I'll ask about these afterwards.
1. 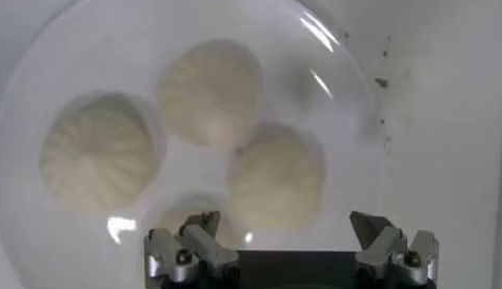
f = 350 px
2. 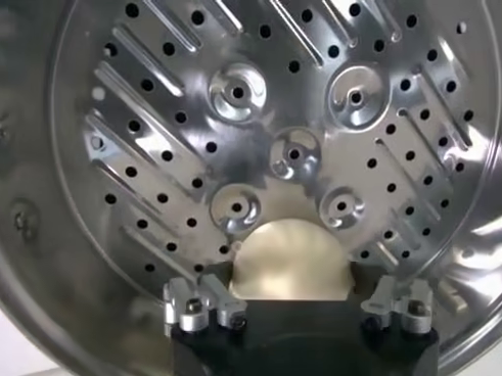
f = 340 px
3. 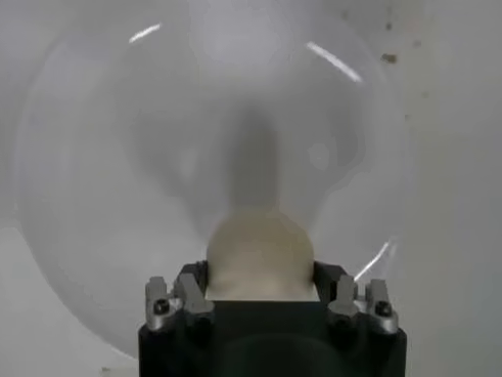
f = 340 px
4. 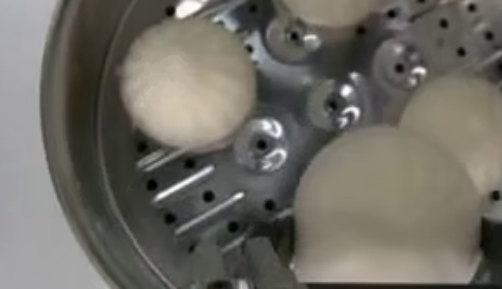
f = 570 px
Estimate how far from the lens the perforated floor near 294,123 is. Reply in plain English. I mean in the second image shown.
The perforated floor near 294,123 sits about 208 millimetres away.

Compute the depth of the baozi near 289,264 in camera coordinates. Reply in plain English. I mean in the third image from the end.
Roughly 231 millimetres from the viewpoint.

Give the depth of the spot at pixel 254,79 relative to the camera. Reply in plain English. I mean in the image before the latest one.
Looks like 275 millimetres.

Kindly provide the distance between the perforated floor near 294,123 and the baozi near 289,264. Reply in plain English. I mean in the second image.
That's roughly 96 millimetres.

